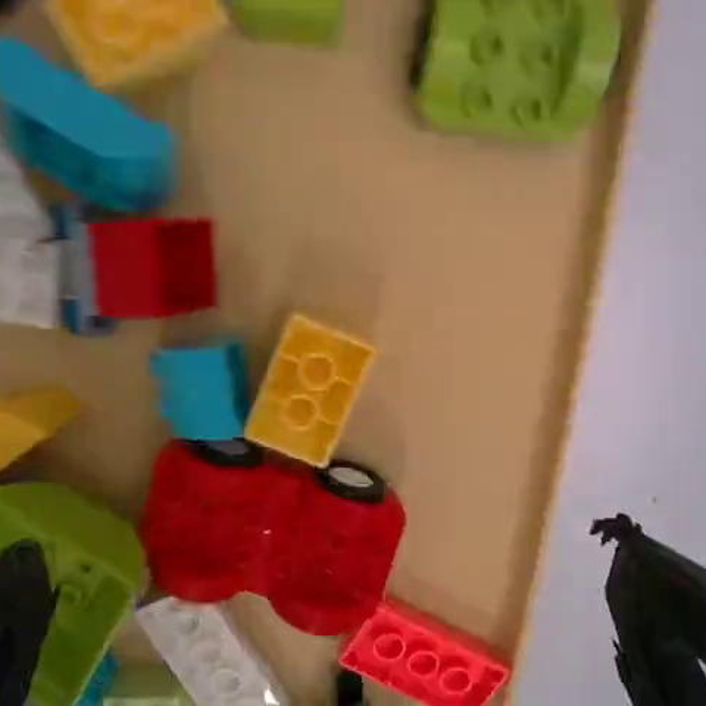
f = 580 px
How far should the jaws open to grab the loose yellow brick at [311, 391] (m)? 0.032 m
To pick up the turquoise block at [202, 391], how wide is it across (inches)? 1.3 in
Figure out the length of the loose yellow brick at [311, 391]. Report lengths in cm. 4.8 cm
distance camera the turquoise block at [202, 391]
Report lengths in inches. 7.9 in
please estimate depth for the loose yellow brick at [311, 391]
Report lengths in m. 0.201 m
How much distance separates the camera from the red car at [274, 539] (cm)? 21.2 cm
